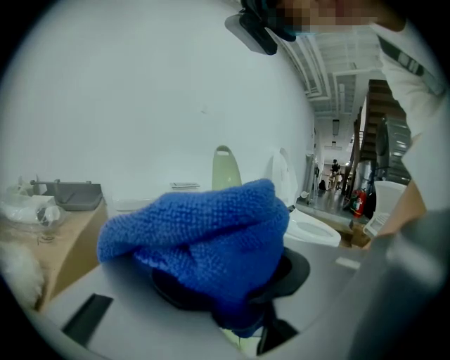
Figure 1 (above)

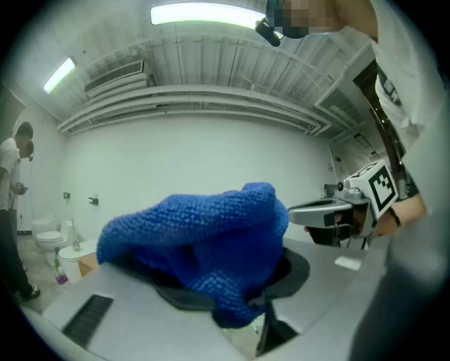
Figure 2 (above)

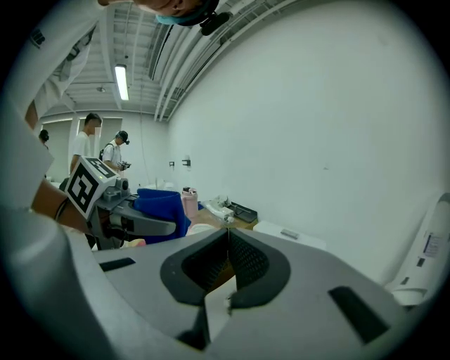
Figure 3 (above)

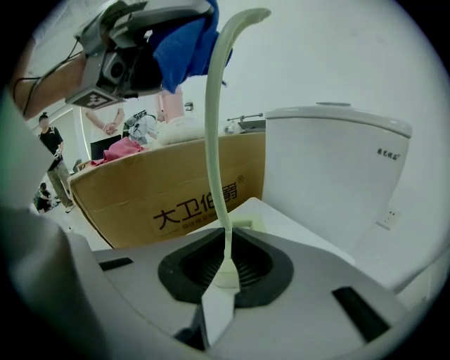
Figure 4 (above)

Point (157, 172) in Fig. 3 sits 3.190m from the camera.
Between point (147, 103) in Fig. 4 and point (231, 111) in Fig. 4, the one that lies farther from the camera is point (147, 103) in Fig. 4.
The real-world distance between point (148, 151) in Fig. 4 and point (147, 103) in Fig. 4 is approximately 3.441m.
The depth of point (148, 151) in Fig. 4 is 0.247m.
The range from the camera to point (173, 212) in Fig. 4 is 0.345m.
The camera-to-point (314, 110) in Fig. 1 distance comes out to 2.178m.
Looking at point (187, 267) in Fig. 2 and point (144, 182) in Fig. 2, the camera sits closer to point (187, 267) in Fig. 2.
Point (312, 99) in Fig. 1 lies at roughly 1.630m from the camera.
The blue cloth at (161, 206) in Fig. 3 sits 0.139m from the camera.
